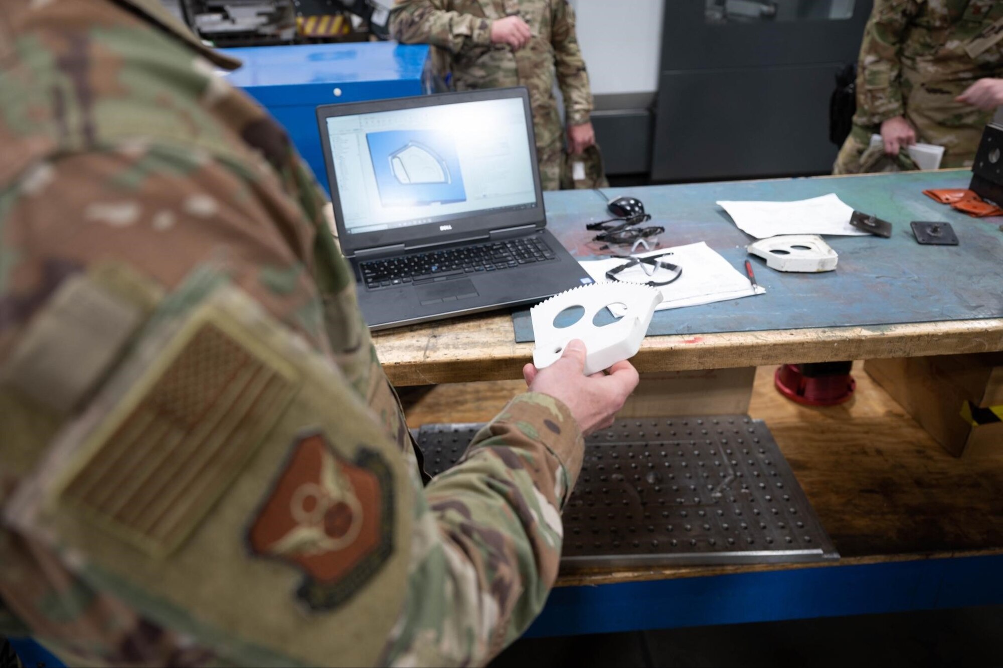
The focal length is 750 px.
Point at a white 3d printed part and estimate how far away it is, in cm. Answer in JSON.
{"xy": [587, 331], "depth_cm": 97.2}
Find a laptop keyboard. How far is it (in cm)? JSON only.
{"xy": [453, 263], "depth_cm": 119.5}
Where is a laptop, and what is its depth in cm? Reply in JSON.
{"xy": [441, 206], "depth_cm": 126.3}
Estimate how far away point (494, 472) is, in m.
0.682
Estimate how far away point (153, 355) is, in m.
0.461
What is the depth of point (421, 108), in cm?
125.1
